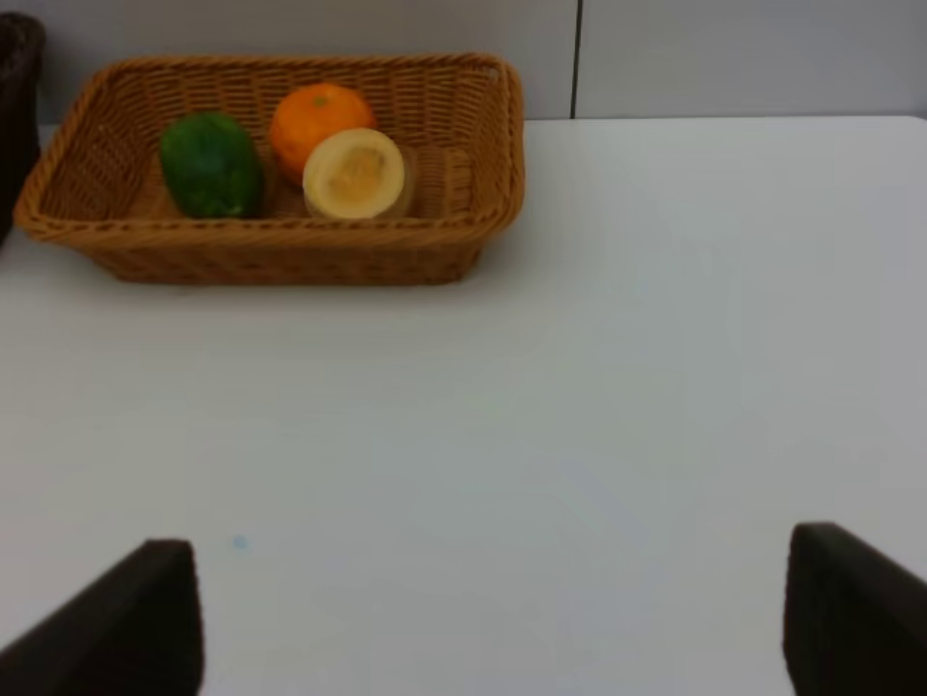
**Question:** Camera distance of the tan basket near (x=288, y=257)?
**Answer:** Roughly 50.1 centimetres

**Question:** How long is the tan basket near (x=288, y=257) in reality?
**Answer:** Roughly 28.5 centimetres

